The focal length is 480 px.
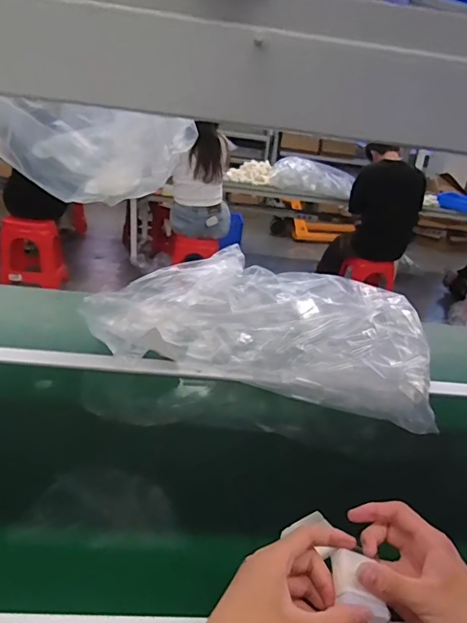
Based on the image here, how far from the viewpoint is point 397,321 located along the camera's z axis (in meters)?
0.784

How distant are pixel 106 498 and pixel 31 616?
0.567m

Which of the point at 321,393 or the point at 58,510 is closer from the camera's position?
the point at 321,393

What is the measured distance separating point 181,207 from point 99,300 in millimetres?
2119

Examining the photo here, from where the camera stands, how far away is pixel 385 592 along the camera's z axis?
339 mm

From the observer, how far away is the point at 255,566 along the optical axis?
0.333 meters

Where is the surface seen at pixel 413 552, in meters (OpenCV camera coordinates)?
(0.152, 0.204, 0.380)

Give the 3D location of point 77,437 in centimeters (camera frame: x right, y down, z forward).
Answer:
(-29.6, 24.2, 90.2)

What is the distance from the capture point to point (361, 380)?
0.678 metres

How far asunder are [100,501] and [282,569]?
66.0cm

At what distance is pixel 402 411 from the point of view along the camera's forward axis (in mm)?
662

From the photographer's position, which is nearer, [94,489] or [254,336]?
[254,336]

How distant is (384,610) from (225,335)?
0.511 metres

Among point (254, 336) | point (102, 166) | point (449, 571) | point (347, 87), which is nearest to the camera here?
point (347, 87)

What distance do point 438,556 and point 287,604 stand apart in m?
0.132

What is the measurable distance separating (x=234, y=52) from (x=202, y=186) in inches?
101.51

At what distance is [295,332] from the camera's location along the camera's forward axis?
752mm

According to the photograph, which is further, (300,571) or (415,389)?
(415,389)

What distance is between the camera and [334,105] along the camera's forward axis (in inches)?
9.30

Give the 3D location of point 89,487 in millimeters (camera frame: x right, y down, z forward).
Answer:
(-276, 340, 897)

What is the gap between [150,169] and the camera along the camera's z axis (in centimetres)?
66.0

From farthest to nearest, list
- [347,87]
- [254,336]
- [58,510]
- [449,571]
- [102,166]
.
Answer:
[58,510] > [254,336] > [102,166] > [449,571] > [347,87]

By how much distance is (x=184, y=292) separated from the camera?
2.479 feet
